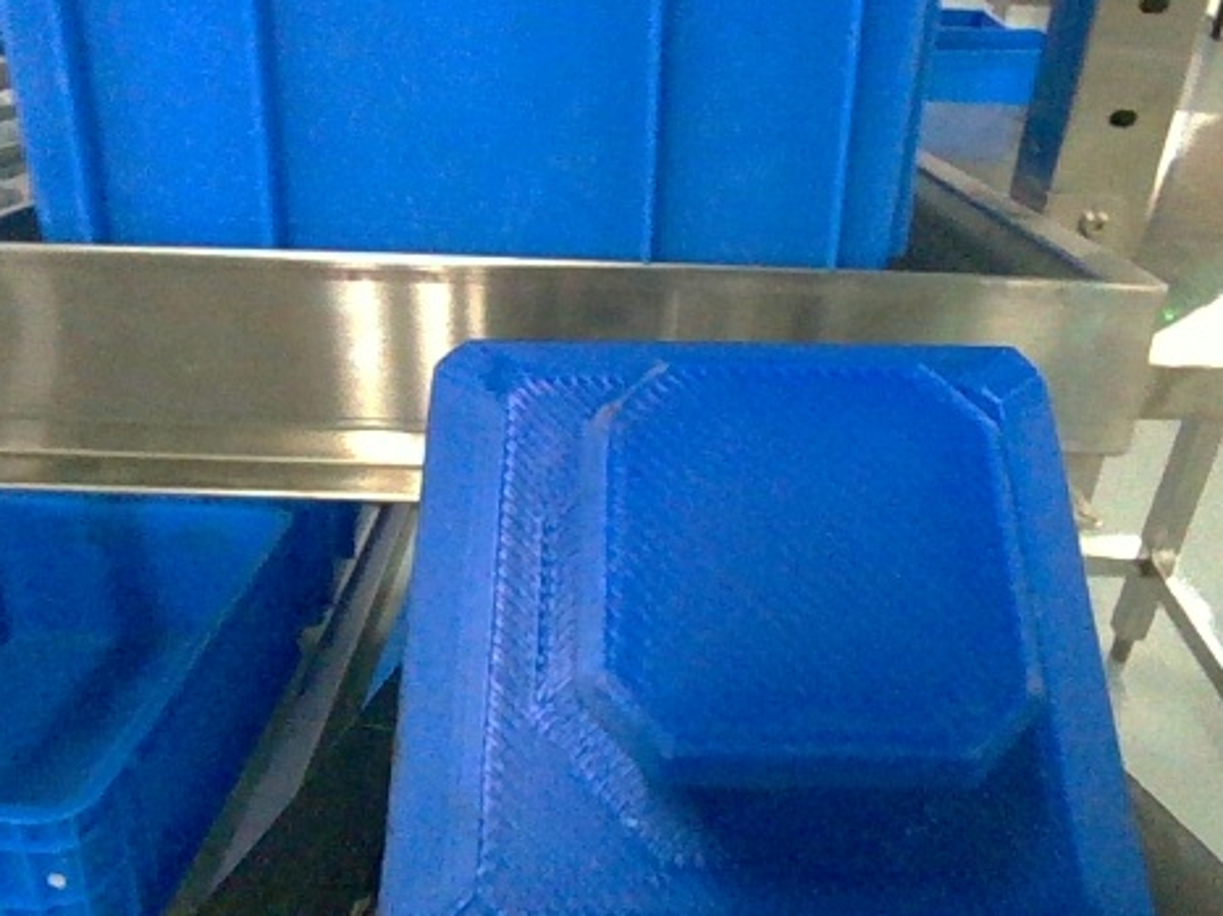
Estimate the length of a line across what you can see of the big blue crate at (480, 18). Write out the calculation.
Real span ≈ 31.0 cm
Endpoints: (6, 18), (932, 18)
Span in pixels = 932 - 6 = 926 px
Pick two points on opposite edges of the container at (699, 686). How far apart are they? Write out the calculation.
Real span ≈ 4.2 cm
Endpoints: (402, 686), (1103, 686)
Span in pixels = 1103 - 402 = 701 px
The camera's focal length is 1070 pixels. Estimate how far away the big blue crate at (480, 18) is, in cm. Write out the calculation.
Depth = focal length * real span / span in pixels = 1070 * 31.0 / 926 = 35.8 cm
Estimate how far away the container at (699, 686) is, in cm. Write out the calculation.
Depth = focal length * real span / span in pixels = 1070 * 4.2 / 701 = 6.4 cm
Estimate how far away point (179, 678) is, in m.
0.79
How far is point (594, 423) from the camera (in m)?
0.07
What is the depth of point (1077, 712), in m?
0.06
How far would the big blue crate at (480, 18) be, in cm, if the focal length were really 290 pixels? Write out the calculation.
Depth = focal length * real span / span in pixels = 290 * 31.0 / 926 = 9.7 cm
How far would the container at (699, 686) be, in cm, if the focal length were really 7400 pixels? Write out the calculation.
Depth = focal length * real span / span in pixels = 7400 * 4.2 / 701 = 44.3 cm
